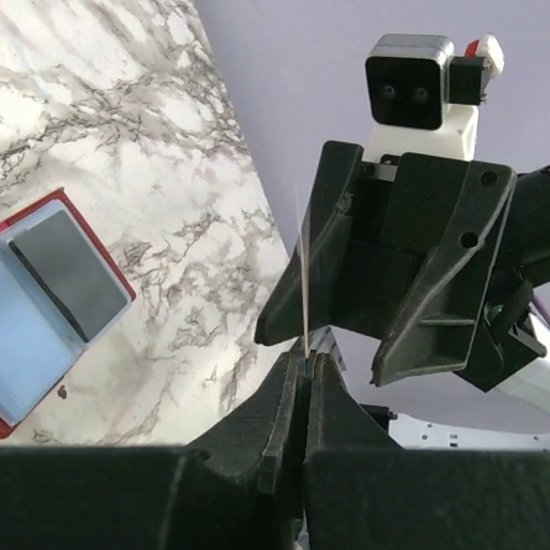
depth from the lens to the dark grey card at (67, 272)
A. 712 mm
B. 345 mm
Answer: B. 345 mm
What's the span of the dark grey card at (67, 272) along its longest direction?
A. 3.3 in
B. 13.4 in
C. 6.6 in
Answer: A. 3.3 in
